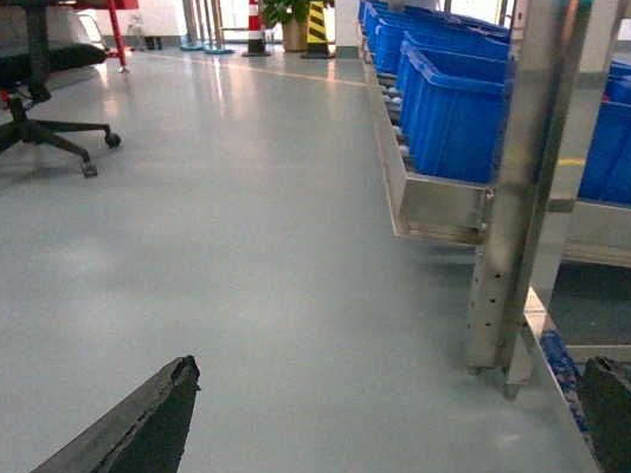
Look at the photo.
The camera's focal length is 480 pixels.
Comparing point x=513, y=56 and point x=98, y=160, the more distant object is point x=98, y=160.
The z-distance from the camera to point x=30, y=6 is 161 cm.
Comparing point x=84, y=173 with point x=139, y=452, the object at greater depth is point x=84, y=173.
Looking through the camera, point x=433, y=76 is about 72 cm away.
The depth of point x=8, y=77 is 165 cm.
